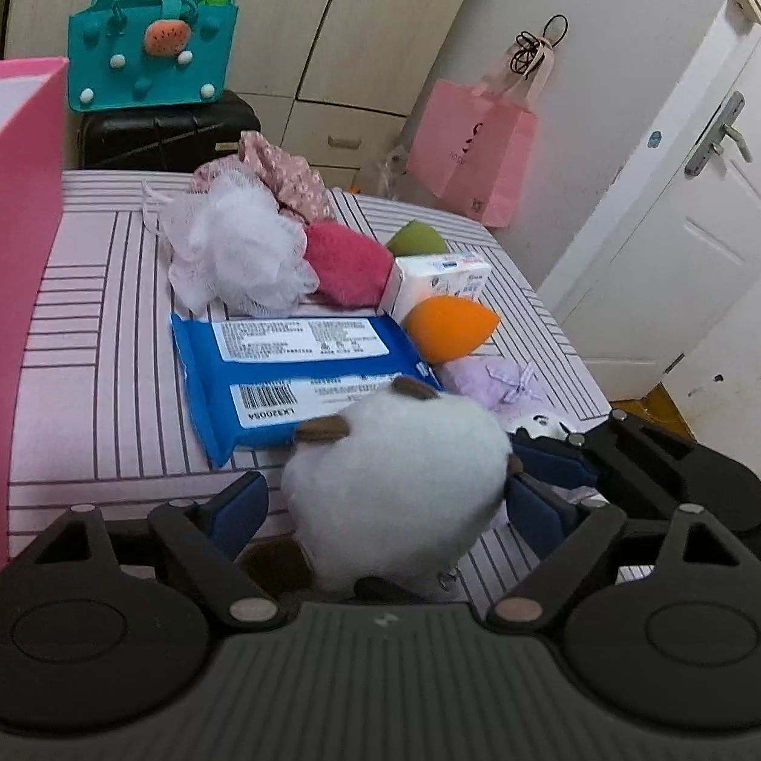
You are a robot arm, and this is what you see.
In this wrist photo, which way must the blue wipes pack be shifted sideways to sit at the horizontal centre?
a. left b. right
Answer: b
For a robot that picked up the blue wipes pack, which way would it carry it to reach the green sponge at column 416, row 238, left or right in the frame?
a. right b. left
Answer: a
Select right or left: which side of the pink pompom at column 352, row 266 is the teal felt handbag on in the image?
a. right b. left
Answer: b
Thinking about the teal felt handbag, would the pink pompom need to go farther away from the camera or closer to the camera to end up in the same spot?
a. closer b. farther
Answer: b
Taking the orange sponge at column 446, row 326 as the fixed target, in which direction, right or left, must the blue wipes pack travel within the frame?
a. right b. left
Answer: a
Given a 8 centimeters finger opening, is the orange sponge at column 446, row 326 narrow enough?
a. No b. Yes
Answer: b
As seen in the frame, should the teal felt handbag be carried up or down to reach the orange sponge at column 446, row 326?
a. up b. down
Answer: b
